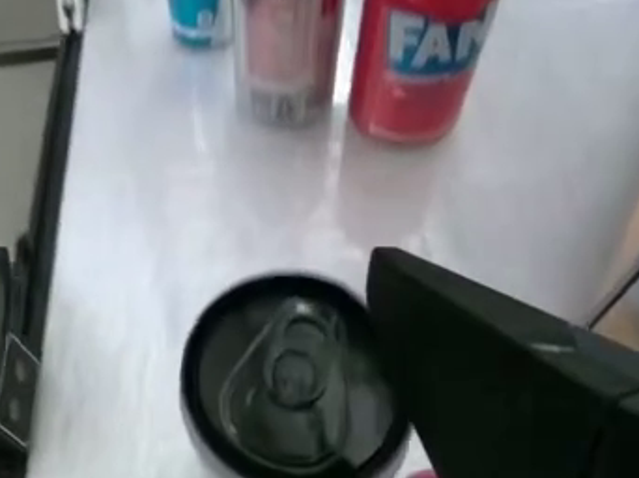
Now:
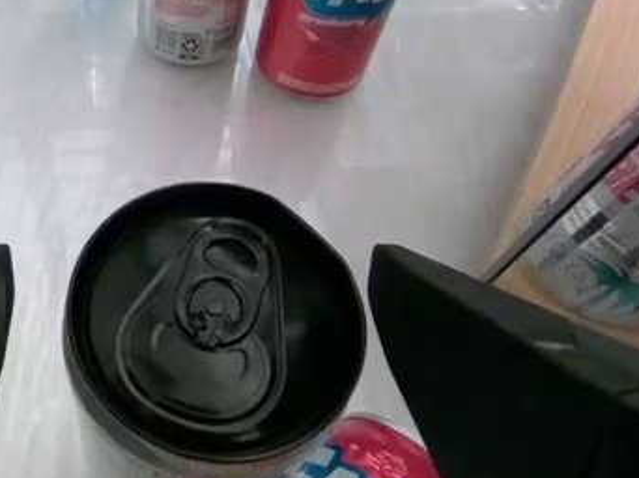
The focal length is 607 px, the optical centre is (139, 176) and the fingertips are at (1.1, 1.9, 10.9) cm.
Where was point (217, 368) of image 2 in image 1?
[297, 423]
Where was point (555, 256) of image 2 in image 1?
out of view
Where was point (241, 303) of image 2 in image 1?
[315, 371]
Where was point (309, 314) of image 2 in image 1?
[367, 379]
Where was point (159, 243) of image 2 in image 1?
[254, 322]
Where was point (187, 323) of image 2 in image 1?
[273, 387]
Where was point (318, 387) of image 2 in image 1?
[376, 437]
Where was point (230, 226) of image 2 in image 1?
[306, 307]
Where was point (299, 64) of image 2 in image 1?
[390, 117]
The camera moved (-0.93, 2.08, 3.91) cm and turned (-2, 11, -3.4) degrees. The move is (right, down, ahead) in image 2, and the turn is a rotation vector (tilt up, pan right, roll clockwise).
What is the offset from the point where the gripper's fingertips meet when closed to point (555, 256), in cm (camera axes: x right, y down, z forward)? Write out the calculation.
In image 1: out of view, so can't triangulate
Depth ≈ 22.6 cm
Right of the camera ≈ 15.7 cm
Down from the camera ≈ 3.0 cm
Offset = (right, down, depth) - fingertips = (15.7, 3.0, 22.6) - (1.1, 1.9, 10.9) = (14.6, 1.1, 11.7) cm
Would the fingertips close on that exact spot? no
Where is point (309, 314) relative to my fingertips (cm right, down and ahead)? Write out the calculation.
In image 1: (367, 379)
Lens distortion: small
Without the rotation = (367, 379) rotated by (2, -11, 3.4) degrees = (229, 355)
Disparity in x = 229 - 309 = -80 px
Pixels from centre = 229 - 139 = 90 px
Depth = (focal length * move right - pixels from centre * move ahead) / disparity = (607 * (-0.93) - 90 * 3.91) / (-80) = (-564.51 - 351.9) / (-80) = -916.41 / (-80) = 11.5 cm
Right of the camera = (x - centre x) * depth / focal length = (309 - 139) * 11.5 / 607 = 3.2 cm
Down from the camera = (y - centre y) * depth / focal length = (314 - 176) * 11.5 / 607 = 2.6 cm
Offset = (right, down, depth) - fingertips = (3.2, 2.6, 11.5) - (1.1, 1.9, 10.9) = (2.1, 0.7, 0.6) cm
Would the fingertips close on that exact spot? maybe
